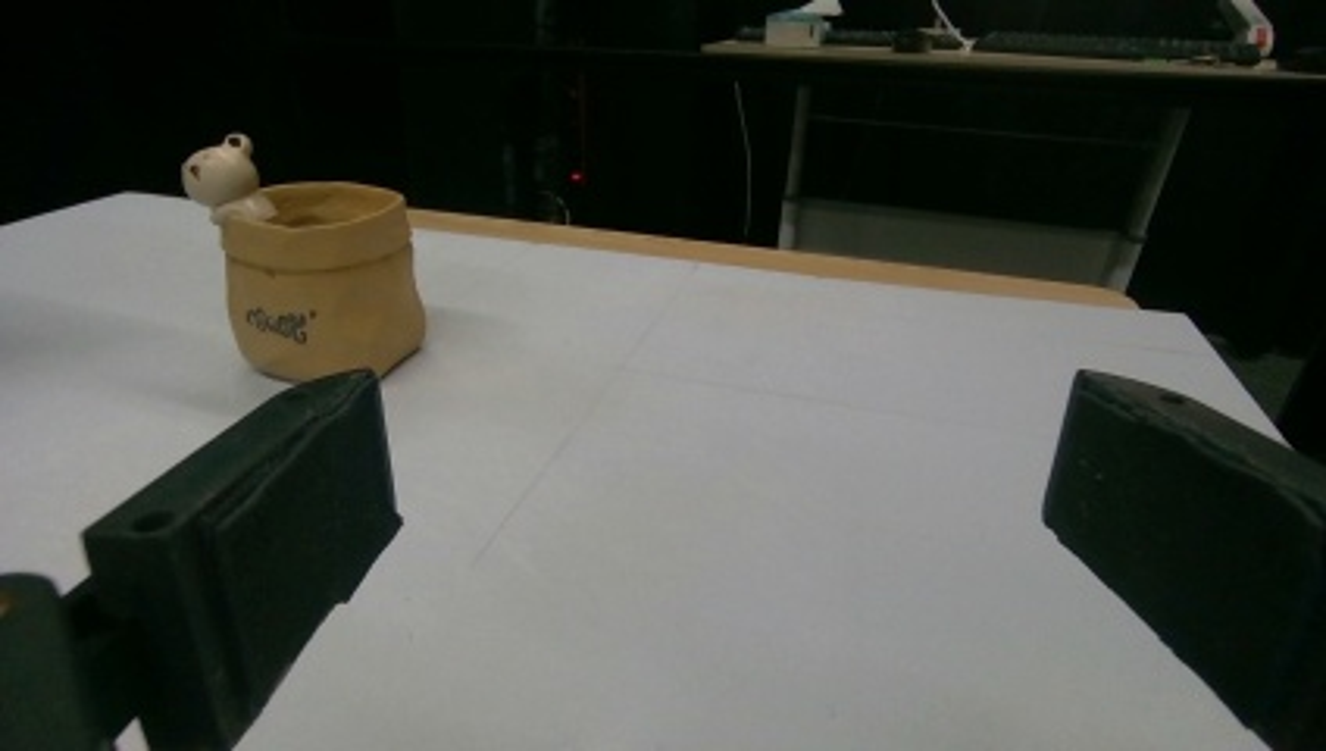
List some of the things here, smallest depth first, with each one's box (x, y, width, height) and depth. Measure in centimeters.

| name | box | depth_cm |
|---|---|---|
| tan bear pot | [222, 181, 203, 201] | 28.3 |
| black keyboard | [973, 31, 287, 35] | 128.1 |
| black keyboard | [735, 25, 228, 25] | 137.0 |

